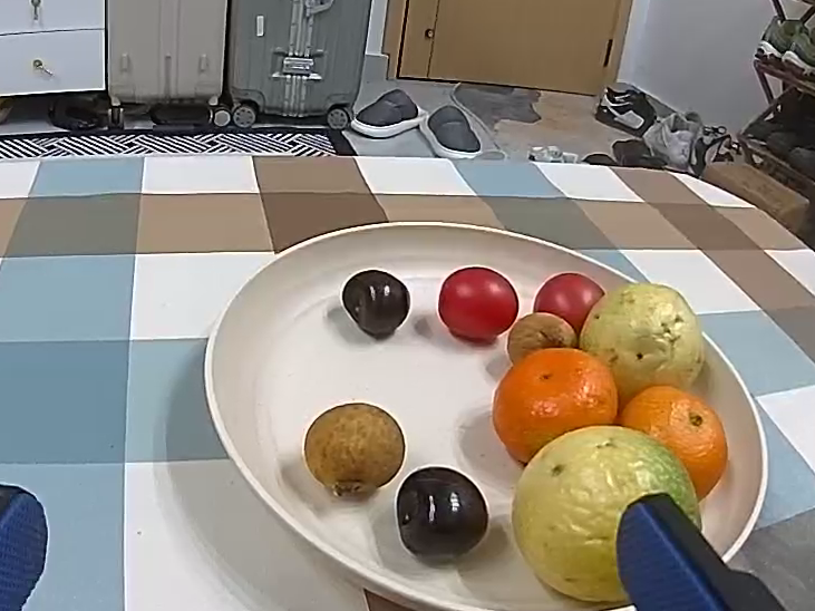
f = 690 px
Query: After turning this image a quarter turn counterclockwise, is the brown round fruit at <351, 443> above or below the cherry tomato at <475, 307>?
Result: Below
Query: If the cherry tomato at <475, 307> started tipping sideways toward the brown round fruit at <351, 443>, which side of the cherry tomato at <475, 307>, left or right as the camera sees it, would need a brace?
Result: Left
